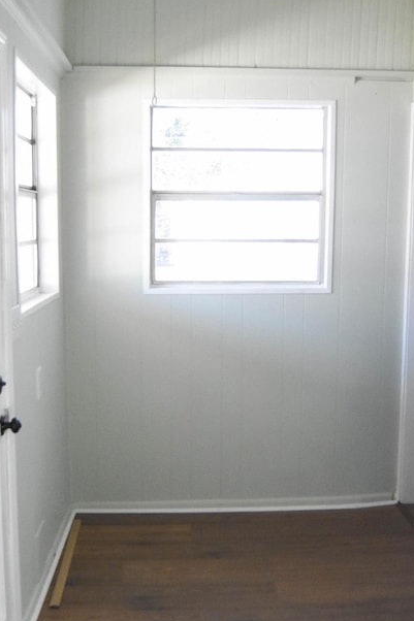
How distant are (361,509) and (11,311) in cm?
238

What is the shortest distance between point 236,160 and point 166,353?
111cm

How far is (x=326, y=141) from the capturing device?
3619mm

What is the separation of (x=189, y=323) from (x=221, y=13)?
1617 millimetres

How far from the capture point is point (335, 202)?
11.9 ft

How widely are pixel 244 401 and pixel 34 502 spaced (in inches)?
52.5

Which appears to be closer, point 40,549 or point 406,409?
point 40,549

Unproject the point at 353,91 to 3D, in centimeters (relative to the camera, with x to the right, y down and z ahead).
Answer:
(77, -116, 358)

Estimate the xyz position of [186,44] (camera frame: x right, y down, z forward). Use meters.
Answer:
(-0.11, -1.37, 3.48)

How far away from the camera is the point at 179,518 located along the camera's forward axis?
3610mm

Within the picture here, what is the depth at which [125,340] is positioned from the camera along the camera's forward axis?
3.59 metres

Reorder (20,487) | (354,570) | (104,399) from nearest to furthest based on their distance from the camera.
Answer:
(20,487)
(354,570)
(104,399)

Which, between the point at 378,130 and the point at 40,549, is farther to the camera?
the point at 378,130

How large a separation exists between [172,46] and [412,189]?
4.81ft

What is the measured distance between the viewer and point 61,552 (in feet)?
10.5

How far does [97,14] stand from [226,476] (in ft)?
8.34

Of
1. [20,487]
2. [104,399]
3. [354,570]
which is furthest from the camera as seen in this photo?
[104,399]

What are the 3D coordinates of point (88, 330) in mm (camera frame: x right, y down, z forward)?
(-641, 109, 3578)

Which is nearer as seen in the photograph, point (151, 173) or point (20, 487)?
point (20, 487)

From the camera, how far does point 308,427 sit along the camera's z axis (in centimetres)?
372

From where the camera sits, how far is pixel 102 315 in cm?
358

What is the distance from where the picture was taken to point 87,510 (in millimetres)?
3675

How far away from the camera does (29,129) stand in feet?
10.4
